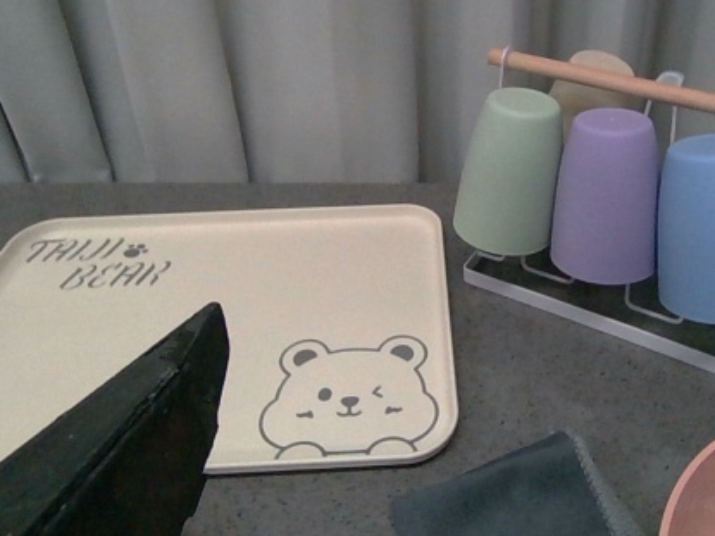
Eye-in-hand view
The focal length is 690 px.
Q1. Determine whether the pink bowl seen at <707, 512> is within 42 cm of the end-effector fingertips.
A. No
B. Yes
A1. B.

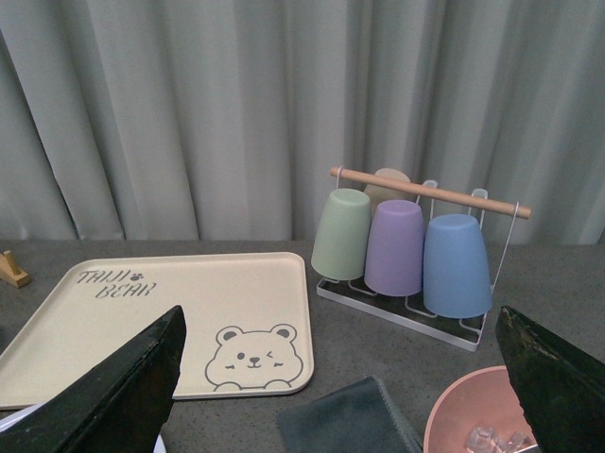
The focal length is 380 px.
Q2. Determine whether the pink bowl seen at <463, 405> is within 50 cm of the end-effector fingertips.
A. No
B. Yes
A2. B.

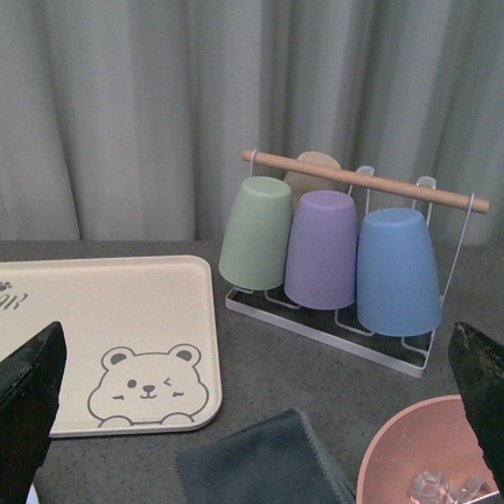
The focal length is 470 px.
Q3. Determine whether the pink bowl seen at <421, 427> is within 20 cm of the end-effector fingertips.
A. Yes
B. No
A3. B.

